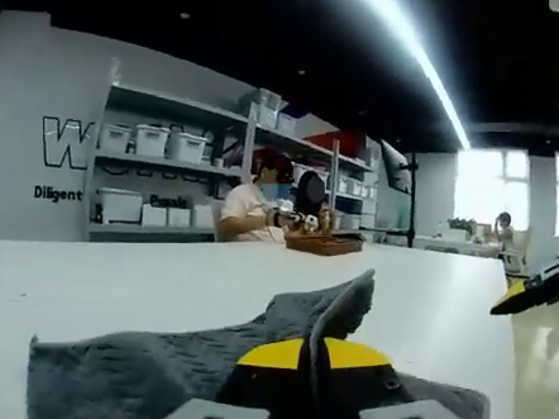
Report the depth value at the spot at pixel (400, 94).
Answer:
3.54 m.
Is the spot at pixel (454, 206) nearer to the camera than the spot at pixel (425, 23), or the other way round?
Answer:
The spot at pixel (425, 23).
The spot at pixel (431, 299) and the spot at pixel (270, 231): which of them is farther from the lens?
Answer:
The spot at pixel (270, 231).
I'd like the distance from the camera to the spot at pixel (311, 279).
Answer:
0.70 m.
Where along the depth axis is the spot at pixel (483, 150), counting from the camera?
Answer:
4.37 m.
Could you work out the distance between the spot at pixel (400, 94) and the spot at pixel (270, 231)?
Answer:
3.36 m.
